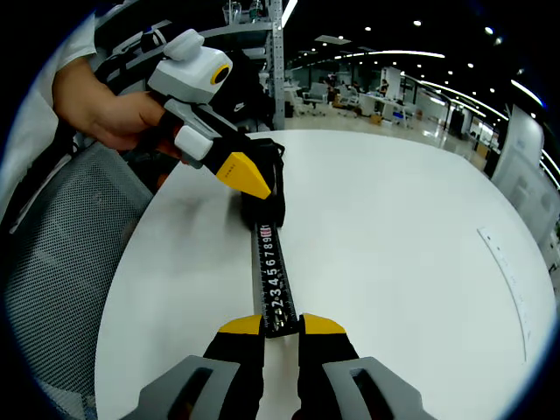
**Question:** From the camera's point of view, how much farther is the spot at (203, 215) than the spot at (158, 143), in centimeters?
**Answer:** 5.4 cm

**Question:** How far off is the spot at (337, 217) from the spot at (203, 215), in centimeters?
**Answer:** 16.6 cm

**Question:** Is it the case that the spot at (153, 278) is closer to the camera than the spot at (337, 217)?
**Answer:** Yes

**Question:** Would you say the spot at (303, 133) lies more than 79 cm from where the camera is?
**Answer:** No

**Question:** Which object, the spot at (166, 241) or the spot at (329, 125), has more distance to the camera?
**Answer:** The spot at (329, 125)

